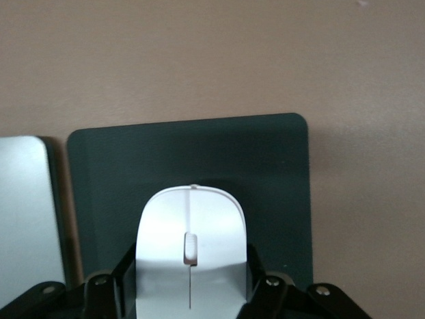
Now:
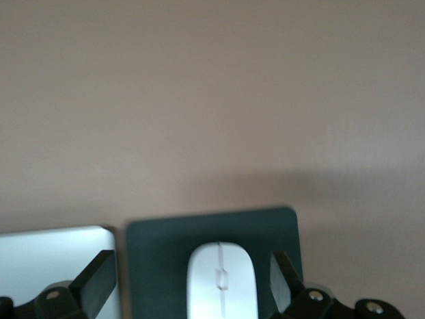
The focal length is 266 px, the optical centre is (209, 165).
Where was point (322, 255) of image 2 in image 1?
[338, 179]
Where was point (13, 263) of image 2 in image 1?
out of view
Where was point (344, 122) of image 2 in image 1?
out of view
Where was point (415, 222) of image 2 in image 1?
out of view
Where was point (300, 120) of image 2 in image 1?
out of view
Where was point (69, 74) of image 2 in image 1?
out of view
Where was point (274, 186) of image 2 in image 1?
[278, 81]
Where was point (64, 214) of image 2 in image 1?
out of view
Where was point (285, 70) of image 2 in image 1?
out of view
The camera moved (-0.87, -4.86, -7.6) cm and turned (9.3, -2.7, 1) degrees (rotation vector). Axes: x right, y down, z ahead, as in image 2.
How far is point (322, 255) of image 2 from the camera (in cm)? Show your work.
In image 1: (338, 179)
Lens distortion: small
With the camera's turn undone = (338, 179) rotated by (-9.3, 2.7, -1) degrees = (358, 221)
Shift in x = 358 - 322 = 36 px
Pixels from centre = 358 - 209 = 149 px
Depth = (focal length * move right - pixels from centre * move ahead) / shift = (266 * (-0.87) - 149 * (-7.6)) / 36 = (-231.42 - (-1132.4)) / 36 = 900.98 / 36 = 25.0 cm
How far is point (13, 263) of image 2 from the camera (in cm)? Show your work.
In image 1: out of view, so can't triangulate
Estimated depth ≈ 25.2 cm
